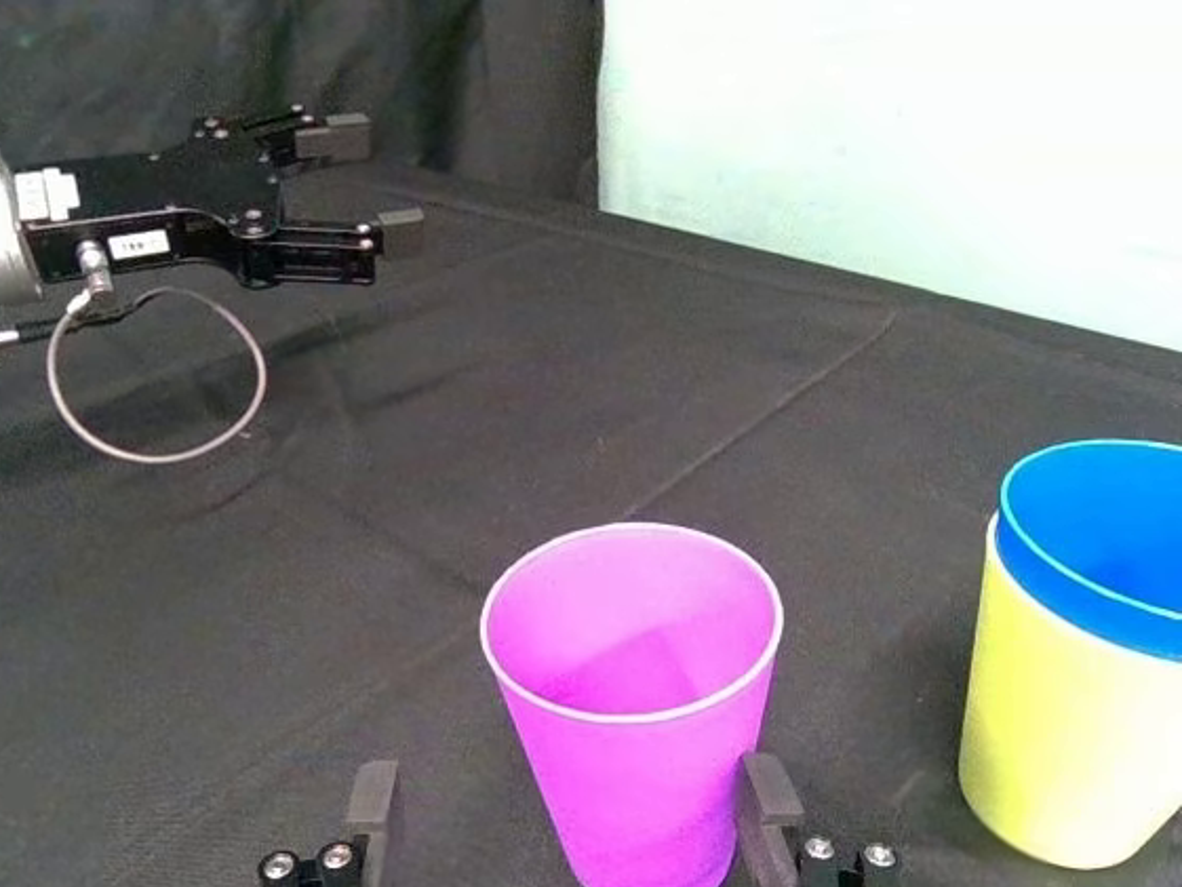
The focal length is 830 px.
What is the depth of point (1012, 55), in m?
0.621
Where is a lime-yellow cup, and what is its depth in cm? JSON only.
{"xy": [1071, 732], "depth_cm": 17.7}
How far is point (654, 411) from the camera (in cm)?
40.1
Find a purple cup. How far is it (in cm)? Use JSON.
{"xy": [626, 633], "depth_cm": 20.7}
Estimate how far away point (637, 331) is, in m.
0.472
